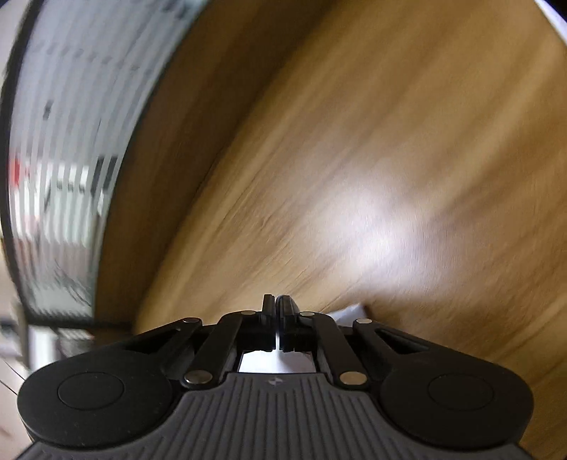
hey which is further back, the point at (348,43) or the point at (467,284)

The point at (348,43).

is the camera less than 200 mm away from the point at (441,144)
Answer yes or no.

Yes.

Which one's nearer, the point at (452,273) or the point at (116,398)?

The point at (116,398).

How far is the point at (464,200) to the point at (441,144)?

Around 38 mm.

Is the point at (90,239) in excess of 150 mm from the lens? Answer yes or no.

Yes.

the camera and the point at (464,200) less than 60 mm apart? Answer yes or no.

No.

